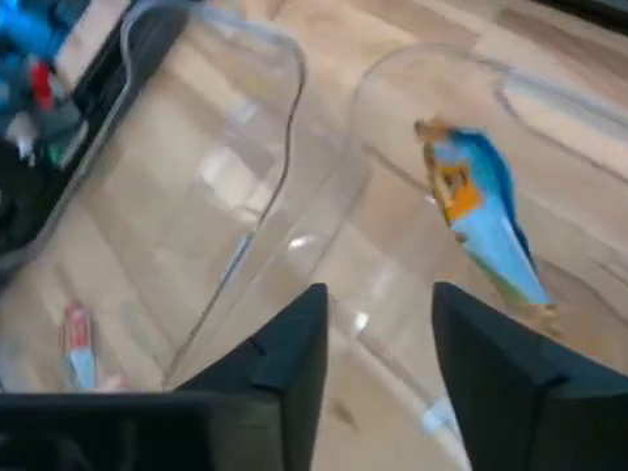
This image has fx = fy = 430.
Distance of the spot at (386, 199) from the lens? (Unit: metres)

0.283 metres.

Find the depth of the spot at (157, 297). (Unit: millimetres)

373 millimetres.

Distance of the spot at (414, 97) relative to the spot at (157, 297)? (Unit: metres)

0.263 metres.

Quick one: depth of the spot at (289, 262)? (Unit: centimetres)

31.2 centimetres.

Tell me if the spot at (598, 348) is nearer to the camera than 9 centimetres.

Nope.

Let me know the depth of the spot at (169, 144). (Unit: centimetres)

41.0 centimetres.

